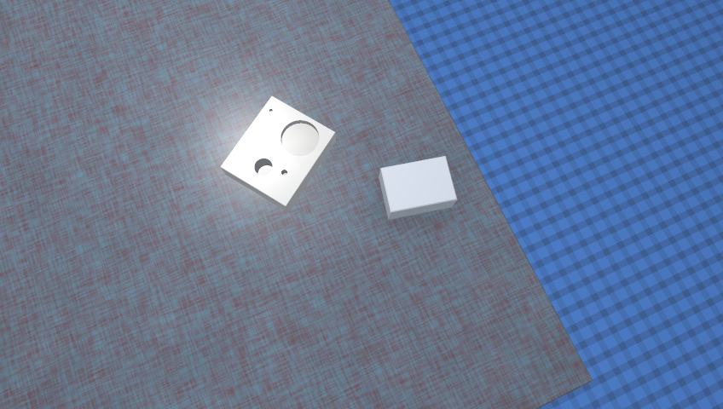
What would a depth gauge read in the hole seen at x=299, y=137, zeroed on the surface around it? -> 0.9cm
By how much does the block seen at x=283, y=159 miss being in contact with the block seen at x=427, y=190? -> 7.0cm
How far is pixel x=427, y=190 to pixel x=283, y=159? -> 17.2cm
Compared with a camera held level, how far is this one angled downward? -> 75 degrees
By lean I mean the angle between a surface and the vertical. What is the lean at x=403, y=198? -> 90 degrees
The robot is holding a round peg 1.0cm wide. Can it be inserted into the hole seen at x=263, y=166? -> yes
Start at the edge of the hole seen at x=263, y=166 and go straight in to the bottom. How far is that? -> 2.5cm
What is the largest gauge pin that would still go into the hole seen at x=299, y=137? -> 4.6cm
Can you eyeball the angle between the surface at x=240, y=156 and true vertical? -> 90 degrees
